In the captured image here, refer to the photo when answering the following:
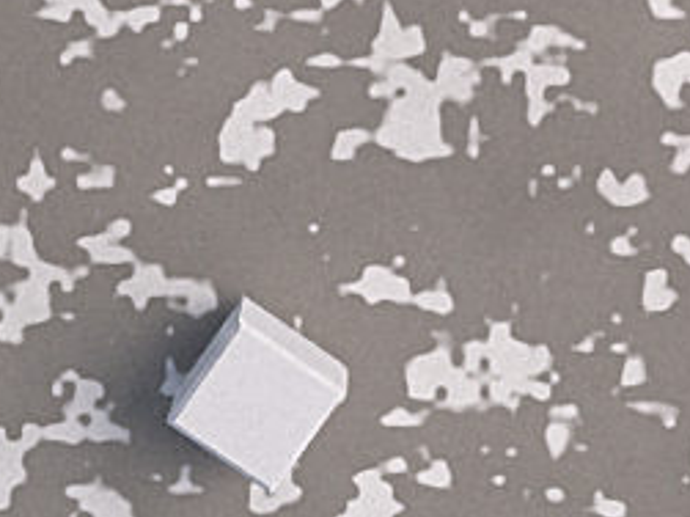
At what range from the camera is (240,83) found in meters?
0.24

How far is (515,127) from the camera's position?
9.78 inches

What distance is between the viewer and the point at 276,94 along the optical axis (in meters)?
0.24

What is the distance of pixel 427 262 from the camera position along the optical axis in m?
0.25

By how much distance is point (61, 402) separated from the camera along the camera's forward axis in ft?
0.83

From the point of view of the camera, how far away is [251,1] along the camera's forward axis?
0.795 feet

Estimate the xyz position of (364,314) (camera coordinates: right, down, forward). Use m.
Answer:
(0.004, 0.011, 0.253)

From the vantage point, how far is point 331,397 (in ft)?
0.76

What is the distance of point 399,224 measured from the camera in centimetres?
25.0

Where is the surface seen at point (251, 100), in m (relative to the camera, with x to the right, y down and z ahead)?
(-0.018, -0.031, 0.245)
